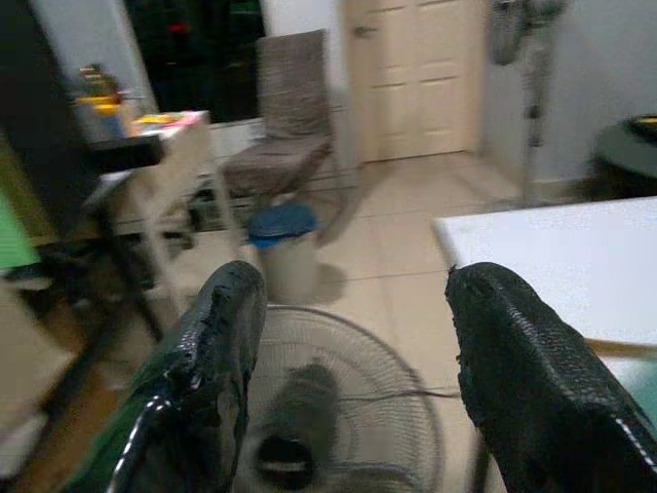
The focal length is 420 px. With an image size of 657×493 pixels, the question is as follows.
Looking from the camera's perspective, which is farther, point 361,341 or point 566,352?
point 361,341

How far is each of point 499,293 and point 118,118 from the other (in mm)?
997

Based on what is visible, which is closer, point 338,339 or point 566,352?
point 566,352

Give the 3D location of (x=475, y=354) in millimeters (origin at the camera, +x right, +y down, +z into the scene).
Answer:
(30, 23, 86)

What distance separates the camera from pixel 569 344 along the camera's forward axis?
0.07 meters

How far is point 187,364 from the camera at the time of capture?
62mm

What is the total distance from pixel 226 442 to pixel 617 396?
0.06 m

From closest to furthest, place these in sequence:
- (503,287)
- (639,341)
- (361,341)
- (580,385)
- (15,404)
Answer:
(580,385) < (503,287) < (639,341) < (15,404) < (361,341)

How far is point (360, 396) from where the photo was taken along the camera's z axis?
628mm

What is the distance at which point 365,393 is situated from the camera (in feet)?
2.04

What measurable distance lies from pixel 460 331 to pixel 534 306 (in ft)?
0.08

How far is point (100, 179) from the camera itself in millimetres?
773

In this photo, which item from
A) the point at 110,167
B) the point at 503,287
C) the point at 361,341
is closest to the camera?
the point at 503,287

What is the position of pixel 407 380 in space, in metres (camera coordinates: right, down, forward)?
(0.112, 0.198, 0.590)

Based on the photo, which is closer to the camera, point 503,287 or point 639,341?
point 503,287

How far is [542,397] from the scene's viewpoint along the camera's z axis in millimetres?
62

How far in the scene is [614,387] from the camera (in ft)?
0.19

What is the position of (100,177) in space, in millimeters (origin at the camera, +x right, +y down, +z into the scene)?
(-426, -118, 782)

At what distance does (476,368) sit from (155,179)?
2.965 feet

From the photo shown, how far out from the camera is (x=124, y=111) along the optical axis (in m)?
0.91

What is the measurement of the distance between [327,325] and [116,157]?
534 mm

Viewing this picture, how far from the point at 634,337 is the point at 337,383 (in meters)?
0.44

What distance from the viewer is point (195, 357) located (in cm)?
6.3
